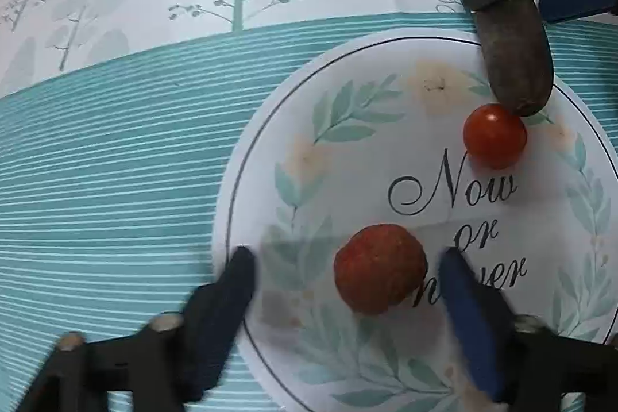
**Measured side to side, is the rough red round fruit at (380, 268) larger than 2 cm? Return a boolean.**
true

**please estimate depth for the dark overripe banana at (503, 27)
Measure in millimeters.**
132 mm

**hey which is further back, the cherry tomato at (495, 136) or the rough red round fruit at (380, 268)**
the cherry tomato

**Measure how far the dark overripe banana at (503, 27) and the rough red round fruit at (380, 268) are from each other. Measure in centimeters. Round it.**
11 cm

